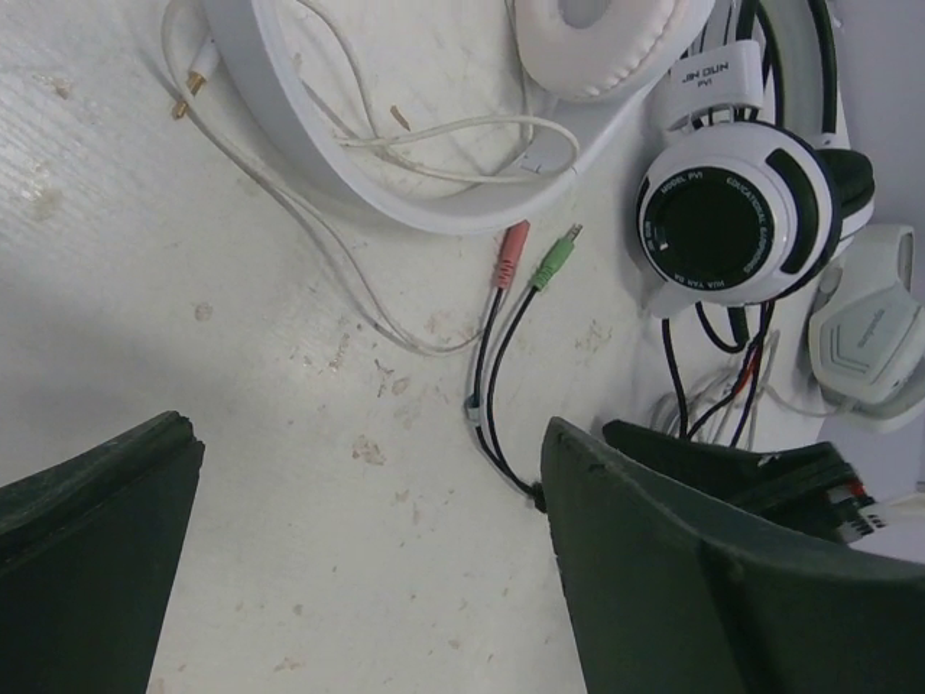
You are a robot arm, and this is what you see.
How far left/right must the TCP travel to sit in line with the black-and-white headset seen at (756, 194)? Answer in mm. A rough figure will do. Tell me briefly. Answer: From here, 184 millimetres right.
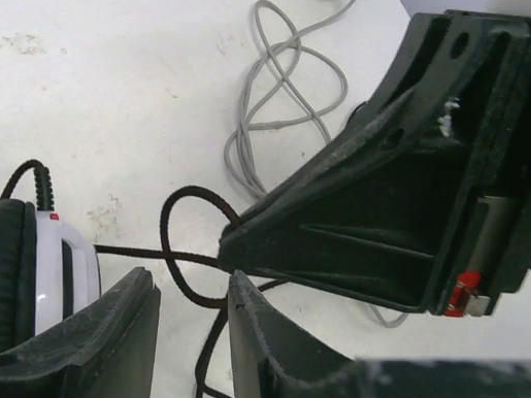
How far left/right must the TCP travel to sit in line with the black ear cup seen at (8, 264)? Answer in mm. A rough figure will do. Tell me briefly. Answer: From here, 74 millimetres left.
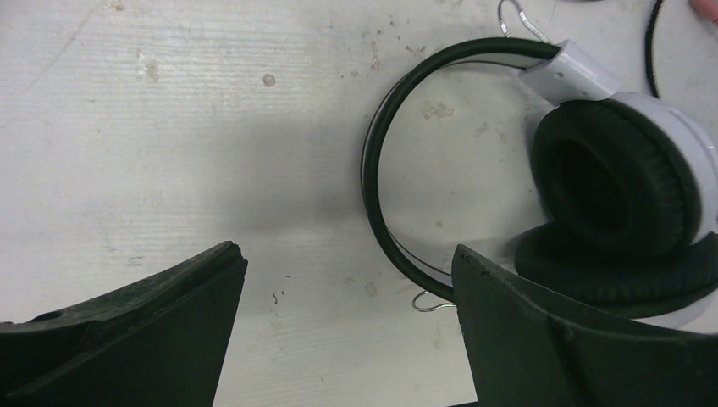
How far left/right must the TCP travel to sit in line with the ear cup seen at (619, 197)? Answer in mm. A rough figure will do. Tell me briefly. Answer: From here, 142 millimetres right.
